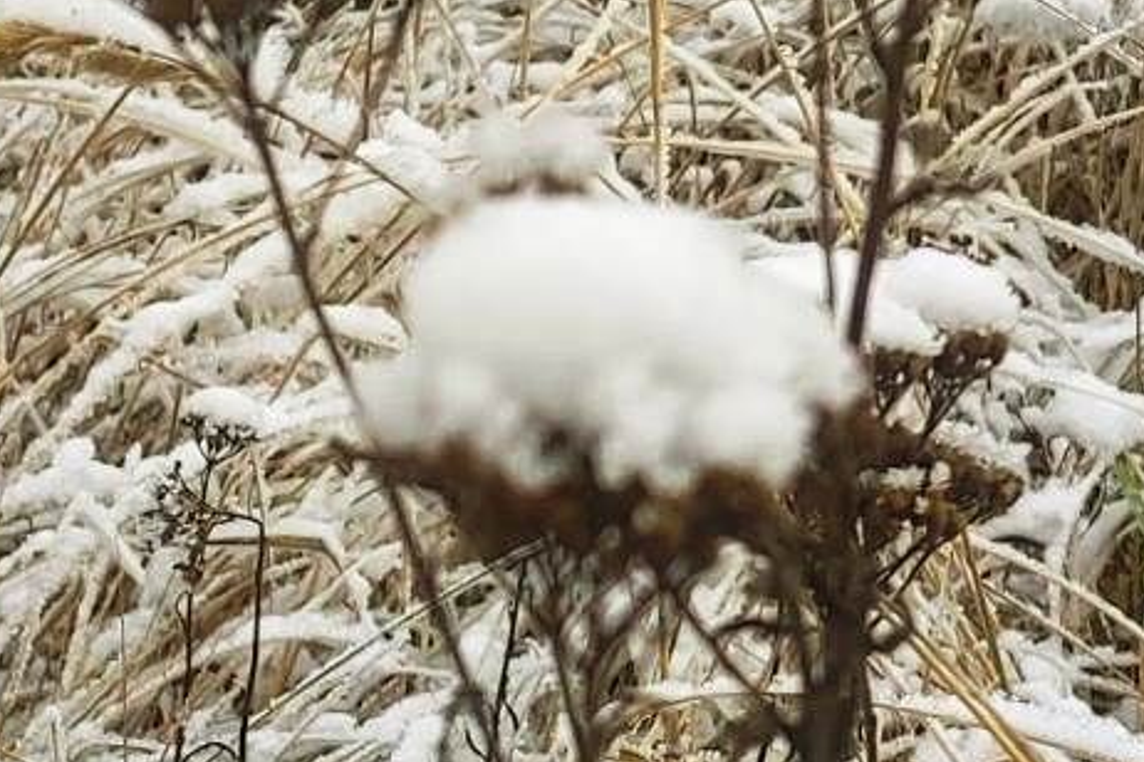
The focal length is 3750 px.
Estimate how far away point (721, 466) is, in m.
0.507
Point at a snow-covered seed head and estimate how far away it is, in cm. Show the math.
Position in the image: (605, 377)
Opposite edges: (377, 372), (853, 406)
Size in pixels = √((853 − 377)² + (406 − 372)²) = 477 px
Physical size ≈ 6.5 cm
Distance = focal length × physical size ÷ size in pixels = 3750 × 6.5 ÷ 477 = 51.1 cm
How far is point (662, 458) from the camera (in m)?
0.504
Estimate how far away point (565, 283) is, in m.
0.513
